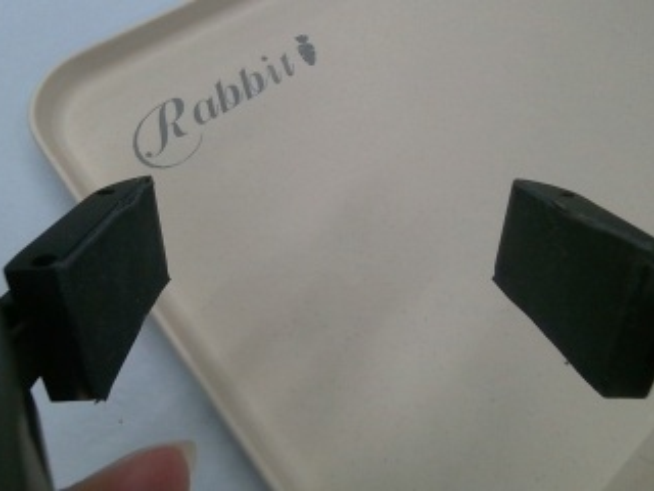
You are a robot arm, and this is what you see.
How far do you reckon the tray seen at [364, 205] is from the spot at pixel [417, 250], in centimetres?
Around 3 centimetres, point to point.
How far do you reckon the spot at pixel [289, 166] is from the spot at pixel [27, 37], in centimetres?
Around 14 centimetres, point to point.
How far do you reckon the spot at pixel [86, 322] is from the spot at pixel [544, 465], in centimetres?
Around 15 centimetres, point to point.
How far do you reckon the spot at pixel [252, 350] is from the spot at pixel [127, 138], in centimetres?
Around 10 centimetres, point to point.
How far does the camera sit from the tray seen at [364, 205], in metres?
Approximately 0.18 metres.
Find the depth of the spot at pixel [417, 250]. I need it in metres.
It's roughly 0.18 metres from the lens.
